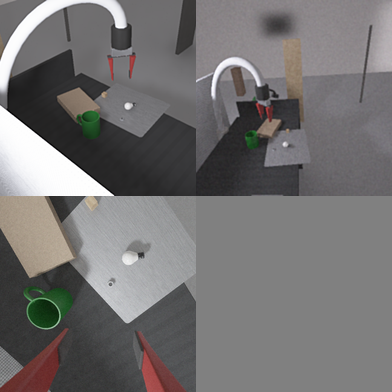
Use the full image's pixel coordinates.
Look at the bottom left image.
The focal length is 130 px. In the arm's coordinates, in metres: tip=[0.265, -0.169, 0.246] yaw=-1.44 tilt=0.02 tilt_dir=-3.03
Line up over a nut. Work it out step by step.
Nut: at (110, 286)
Going straight down, the gripper lands at: (107, 287)
Offset right in the image ≈ 0.008 m
Offset up in the image ≈ 0.006 m
Image right, in the arm's axes = (cos(yaw), sin(yaw)) = (cos(-1.44), sin(-1.44)) = (0.130, -0.991)
Image up, in the arm's axes = (-sin(yaw), cos(yaw)) = (0.991, 0.130)
Move = offset right × image right + offset up × image up = 0.008 × (0.130, -0.991) + 0.006 × (0.991, 0.130) = (0.007, -0.007) m
Target = tip + move = (0.265, -0.169) + (0.007, -0.007) = (0.272, -0.176) m
Length of the move = √(0.007² + (-0.007)²) = 0.010 m
Lined up before the move (within 0.02 m)? 0.010 < 0.02, so yes
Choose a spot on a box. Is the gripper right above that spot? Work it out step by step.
Box: at (32, 231)
Going straight down, the gripper lands at: (107, 287)
Offset right in the image ≈ -0.174 m
Offset up in the image ≈ 0.133 m
Image right, in the arm's axes = (cos(yaw), sin(yaw)) = (cos(-1.44), sin(-1.44)) = (0.130, -0.991)
Image up, in the arm's axes = (-sin(yaw), cos(yaw)) = (0.991, 0.130)
Move = offset right × image right + offset up × image up = -0.174 × (0.130, -0.991) + 0.133 × (0.991, 0.130) = (0.109, 0.190) m
Target = tip + move = (0.265, -0.169) + (0.109, 0.190) = (0.374, 0.021) m
Length of the move = √(0.109² + 0.190²) = 0.219 m
Lined up (within 0.02 m)? 0.219 ≥ 0.02, so no
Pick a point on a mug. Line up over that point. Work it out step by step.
Mug: at (46, 309)
Going straight down, the gripper lands at: (107, 287)
Offset right in the image ≈ -0.167 m
Offset up in the image ≈ -0.061 m
Image right, in the arm's axes = (cos(yaw), sin(yaw)) = (cos(-1.44), sin(-1.44)) = (0.130, -0.991)
Image up, in the arm's axes = (-sin(yaw), cos(yaw)) = (0.991, 0.130)
Move = offset right × image right + offset up × image up = -0.167 × (0.130, -0.991) + (-0.061) × (0.991, 0.130) = (-0.082, 0.158) m
Target = tip + move = (0.265, -0.169) + (-0.082, 0.158) = (0.183, -0.011) m
Length of the move = √((-0.082)² + 0.158²) = 0.178 m
Lined up before the move (within 0.02 m)? 0.178 ≥ 0.02, so no
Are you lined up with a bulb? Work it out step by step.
Bulb: at (132, 257)
Going straight down, the gripper lands at: (107, 287)
Offset right in the image ≈ 0.056 m
Offset up in the image ≈ 0.082 m
Image right, in the arm's axes = (cos(yaw), sin(yaw)) = (cos(-1.44), sin(-1.44)) = (0.130, -0.991)
Image up, in the arm's axes = (-sin(yaw), cos(yaw)) = (0.991, 0.130)
Move = offset right × image right + offset up × image up = 0.056 × (0.130, -0.991) + 0.082 × (0.991, 0.130) = (0.089, -0.045) m
Target = tip + move = (0.265, -0.169) + (0.089, -0.045) = (0.354, -0.214) m
Length of the move = √(0.089² + (-0.045)²) = 0.100 m
Lined up (within 0.02 m)? 0.100 ≥ 0.02, so no
